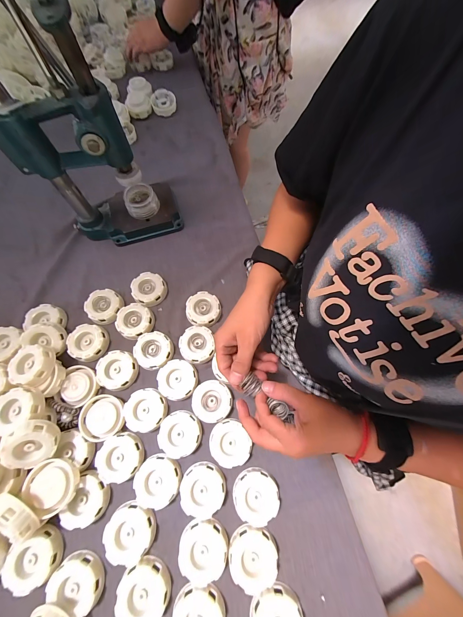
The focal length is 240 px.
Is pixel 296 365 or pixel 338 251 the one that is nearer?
pixel 338 251

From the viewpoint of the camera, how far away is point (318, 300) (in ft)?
0.780

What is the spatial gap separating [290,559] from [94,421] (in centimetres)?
33.0

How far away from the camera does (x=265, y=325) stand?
0.296 m

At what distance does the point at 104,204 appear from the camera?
0.494 meters

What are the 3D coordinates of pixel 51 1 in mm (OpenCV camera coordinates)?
(-174, -297, 234)

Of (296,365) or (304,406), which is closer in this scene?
(304,406)

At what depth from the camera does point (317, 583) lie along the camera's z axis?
310 millimetres

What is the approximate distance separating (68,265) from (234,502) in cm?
50.2

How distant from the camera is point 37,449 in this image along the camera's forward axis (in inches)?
12.85

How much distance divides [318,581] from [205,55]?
1.203 meters

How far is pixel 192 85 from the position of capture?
70.8cm

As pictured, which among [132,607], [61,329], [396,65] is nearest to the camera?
[396,65]

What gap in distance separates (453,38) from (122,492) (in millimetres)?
552

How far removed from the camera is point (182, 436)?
1.176ft

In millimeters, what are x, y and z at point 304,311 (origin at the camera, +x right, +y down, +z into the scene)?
(80, 3, 268)

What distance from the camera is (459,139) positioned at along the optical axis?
0.498 feet

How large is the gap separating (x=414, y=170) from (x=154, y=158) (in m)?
0.579

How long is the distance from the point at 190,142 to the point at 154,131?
0.366 feet

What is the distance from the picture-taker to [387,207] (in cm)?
18.7

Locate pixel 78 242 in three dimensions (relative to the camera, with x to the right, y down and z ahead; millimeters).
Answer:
(-318, -137, 500)

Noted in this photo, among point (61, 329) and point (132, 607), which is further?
point (61, 329)

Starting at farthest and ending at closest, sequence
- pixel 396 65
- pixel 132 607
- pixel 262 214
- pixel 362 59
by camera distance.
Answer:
pixel 262 214 > pixel 132 607 > pixel 362 59 > pixel 396 65
